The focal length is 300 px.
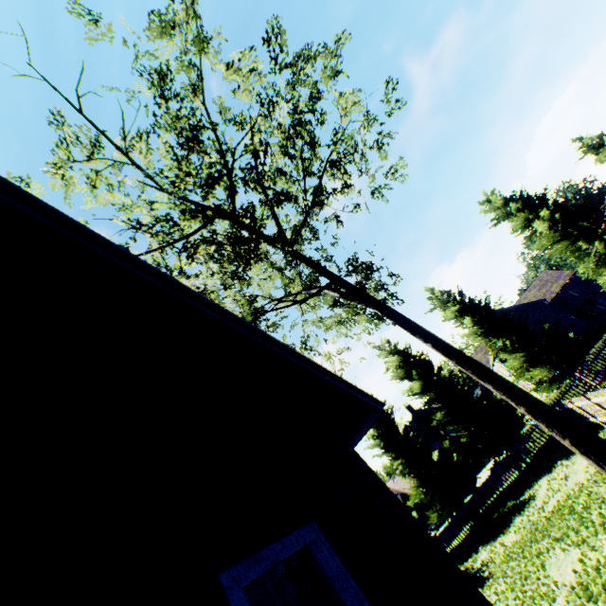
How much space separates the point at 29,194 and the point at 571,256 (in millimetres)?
30427

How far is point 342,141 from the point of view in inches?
510

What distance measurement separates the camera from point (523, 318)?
42375mm

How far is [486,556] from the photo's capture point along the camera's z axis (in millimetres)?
12844

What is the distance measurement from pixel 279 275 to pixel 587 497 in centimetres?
1518

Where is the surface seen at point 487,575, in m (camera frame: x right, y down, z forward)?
(6.79, 10.03, 11.16)

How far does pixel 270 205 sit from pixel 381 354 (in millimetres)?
16635

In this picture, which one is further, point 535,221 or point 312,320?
point 535,221

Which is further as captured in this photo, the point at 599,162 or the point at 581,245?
the point at 599,162

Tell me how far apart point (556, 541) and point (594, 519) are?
1361 mm

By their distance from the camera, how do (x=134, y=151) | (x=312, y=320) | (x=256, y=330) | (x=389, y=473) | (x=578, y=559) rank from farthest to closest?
(x=389, y=473)
(x=312, y=320)
(x=134, y=151)
(x=578, y=559)
(x=256, y=330)

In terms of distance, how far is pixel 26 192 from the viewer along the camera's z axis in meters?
2.34

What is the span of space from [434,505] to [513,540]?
9043 mm

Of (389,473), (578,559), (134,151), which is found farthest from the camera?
(389,473)

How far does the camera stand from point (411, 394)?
75.0 feet

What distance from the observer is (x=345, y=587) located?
2006 millimetres

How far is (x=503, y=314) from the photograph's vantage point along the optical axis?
75.2 feet

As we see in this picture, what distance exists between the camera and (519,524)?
12.3 m

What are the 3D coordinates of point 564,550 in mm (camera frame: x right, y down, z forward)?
(6761, 6394, 7824)

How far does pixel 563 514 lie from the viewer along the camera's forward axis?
30.1 feet

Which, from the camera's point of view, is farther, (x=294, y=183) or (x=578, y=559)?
(x=294, y=183)

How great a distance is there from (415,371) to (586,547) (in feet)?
50.4

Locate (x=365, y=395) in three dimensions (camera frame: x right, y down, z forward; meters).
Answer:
(1.07, 1.56, 5.13)
